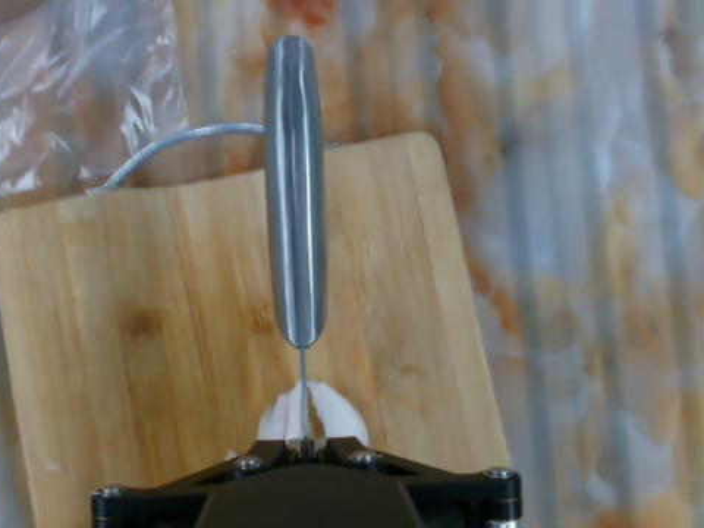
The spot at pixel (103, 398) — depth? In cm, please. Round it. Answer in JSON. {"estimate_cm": 33}
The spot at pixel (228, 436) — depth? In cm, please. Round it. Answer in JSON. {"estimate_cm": 33}
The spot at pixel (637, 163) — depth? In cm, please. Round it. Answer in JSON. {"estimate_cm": 37}
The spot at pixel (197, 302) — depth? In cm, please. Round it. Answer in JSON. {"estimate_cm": 33}
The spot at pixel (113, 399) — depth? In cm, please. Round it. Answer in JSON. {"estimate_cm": 33}
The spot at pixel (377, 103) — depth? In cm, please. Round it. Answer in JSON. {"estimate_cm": 36}
